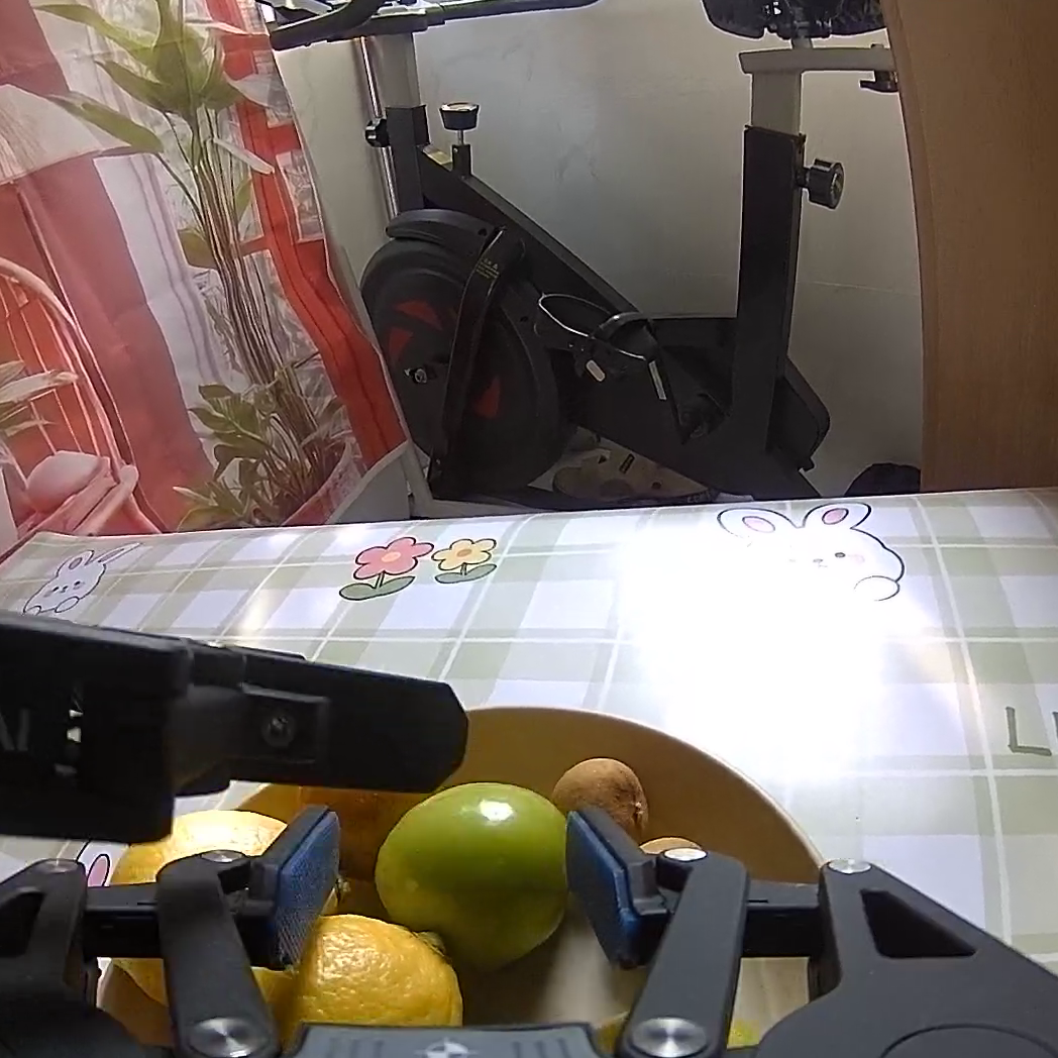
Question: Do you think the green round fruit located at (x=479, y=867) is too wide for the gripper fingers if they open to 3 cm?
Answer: yes

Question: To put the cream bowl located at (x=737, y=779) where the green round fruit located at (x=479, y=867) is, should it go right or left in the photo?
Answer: left

